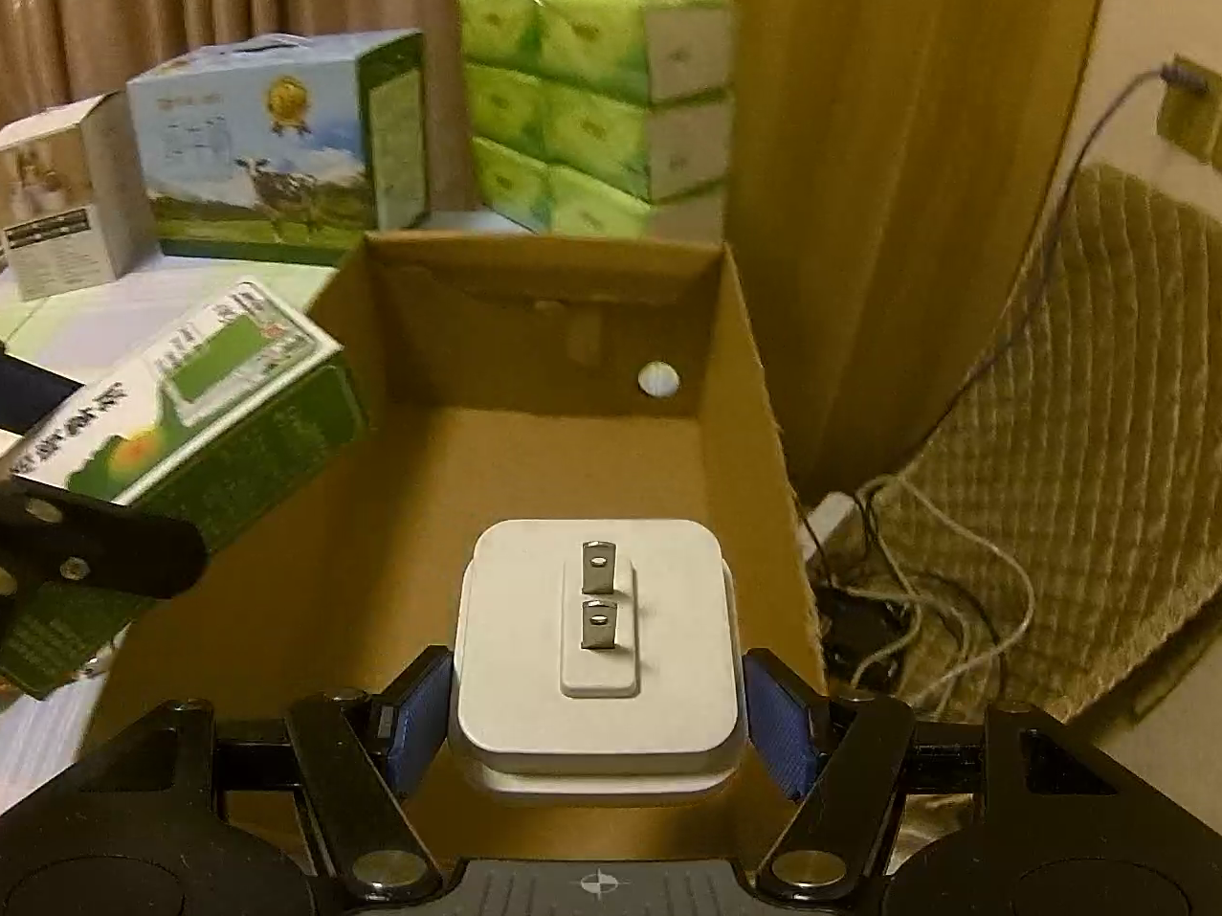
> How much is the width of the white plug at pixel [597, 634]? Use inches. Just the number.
2.0
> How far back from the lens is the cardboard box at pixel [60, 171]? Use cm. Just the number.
50.9
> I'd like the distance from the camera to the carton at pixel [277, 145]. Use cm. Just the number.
54.0
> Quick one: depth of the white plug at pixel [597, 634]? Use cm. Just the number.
12.7
